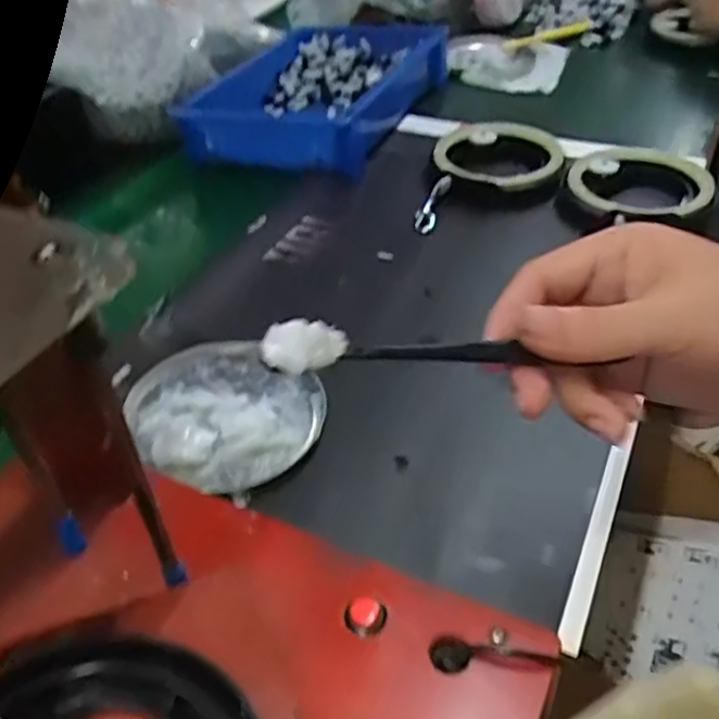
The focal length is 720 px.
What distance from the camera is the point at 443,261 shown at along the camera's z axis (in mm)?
614

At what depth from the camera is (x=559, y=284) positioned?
314 mm

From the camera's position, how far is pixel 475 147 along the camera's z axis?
73.0cm

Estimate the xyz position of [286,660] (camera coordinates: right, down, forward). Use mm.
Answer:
(-31, 127, 304)

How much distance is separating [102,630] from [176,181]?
0.65 meters

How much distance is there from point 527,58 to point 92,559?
0.83 metres

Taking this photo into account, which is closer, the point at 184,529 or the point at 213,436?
the point at 184,529

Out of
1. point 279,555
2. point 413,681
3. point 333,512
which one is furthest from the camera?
point 333,512

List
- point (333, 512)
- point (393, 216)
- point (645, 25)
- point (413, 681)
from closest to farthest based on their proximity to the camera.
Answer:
point (413, 681), point (333, 512), point (393, 216), point (645, 25)

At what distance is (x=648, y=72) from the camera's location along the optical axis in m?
1.02

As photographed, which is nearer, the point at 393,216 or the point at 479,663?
the point at 479,663

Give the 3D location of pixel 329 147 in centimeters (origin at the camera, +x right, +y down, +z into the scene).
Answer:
(-2.8, -20.2, 68.7)

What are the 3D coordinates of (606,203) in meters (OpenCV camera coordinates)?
(0.214, -0.135, 0.624)

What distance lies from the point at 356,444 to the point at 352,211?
0.27 metres

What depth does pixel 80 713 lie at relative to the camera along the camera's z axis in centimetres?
25.9

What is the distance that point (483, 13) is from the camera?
1008 mm

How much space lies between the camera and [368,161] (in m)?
0.69

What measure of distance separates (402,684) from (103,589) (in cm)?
14.3

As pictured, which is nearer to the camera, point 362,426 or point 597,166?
point 362,426

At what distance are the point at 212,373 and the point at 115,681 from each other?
0.27m

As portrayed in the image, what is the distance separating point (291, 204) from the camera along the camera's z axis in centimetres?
67.8

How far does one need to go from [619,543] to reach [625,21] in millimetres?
745

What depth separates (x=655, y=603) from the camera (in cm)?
98.3
